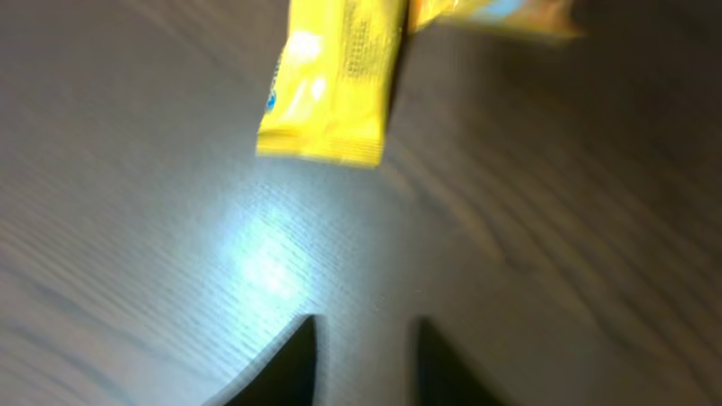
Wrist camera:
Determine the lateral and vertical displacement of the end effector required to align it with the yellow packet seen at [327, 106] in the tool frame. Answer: 1.6 centimeters left; 3.7 centimeters up
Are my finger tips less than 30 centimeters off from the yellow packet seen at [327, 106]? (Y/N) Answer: Y
